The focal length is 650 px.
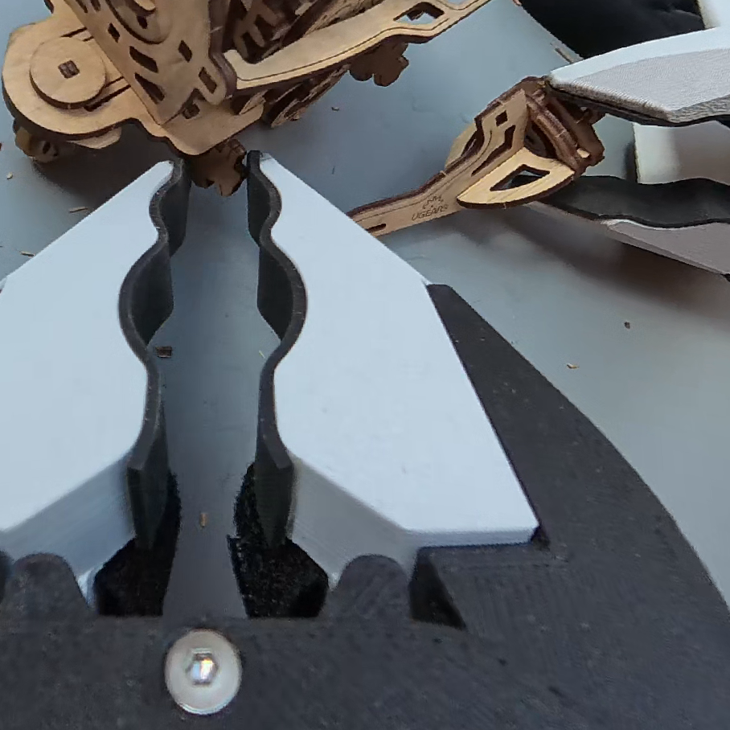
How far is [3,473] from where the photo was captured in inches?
2.63

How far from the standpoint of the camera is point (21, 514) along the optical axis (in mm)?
64

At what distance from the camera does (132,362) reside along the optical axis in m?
0.08

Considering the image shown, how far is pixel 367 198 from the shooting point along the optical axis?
180mm

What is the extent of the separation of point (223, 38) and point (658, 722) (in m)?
0.10

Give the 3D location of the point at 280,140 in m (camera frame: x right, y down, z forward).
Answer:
(-0.022, -0.062, 0.169)

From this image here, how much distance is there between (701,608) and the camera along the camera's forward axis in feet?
0.23

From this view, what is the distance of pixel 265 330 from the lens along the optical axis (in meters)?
0.16

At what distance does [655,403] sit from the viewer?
0.724ft

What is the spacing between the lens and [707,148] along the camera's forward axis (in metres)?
0.21

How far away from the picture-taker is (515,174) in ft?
0.57

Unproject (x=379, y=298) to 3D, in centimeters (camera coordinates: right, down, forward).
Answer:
(0.2, -1.0, 9.5)

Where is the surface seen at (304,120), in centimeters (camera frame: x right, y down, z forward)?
(-1.6, -6.9, 17.3)
